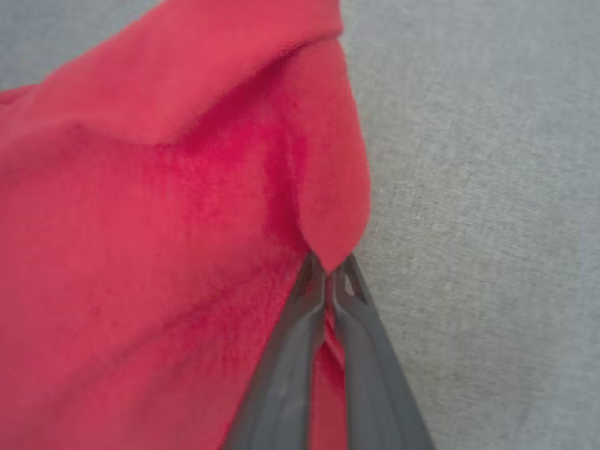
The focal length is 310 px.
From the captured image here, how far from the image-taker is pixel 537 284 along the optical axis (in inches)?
4.63

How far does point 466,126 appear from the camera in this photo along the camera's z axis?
13.4cm

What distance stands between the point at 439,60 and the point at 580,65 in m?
0.076

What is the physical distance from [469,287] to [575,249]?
0.173ft

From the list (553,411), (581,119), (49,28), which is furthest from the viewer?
(49,28)

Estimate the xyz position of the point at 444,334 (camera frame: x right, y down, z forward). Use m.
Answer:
(0.059, 0.045, 0.117)

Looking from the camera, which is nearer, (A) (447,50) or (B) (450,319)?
(B) (450,319)

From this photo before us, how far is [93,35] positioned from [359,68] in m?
0.123

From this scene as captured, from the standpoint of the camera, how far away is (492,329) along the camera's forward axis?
0.380 ft

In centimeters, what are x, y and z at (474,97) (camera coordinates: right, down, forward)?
(8.1, -6.0, 13.8)

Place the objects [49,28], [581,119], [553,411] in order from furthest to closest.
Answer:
[49,28] → [581,119] → [553,411]

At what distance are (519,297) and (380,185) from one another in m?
0.076

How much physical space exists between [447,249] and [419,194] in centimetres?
2.7

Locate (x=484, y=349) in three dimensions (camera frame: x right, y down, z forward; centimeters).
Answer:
(7.6, 5.1, 11.5)

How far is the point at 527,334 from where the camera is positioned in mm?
114

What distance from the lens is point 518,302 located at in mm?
117

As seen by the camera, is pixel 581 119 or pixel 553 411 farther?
pixel 581 119

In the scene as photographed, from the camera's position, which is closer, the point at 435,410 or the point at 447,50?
the point at 435,410

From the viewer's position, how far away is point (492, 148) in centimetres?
13.1

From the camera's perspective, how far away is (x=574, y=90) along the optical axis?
0.449 feet

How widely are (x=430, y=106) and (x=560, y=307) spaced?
106 millimetres

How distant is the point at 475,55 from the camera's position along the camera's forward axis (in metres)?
0.143

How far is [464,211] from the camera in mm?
126
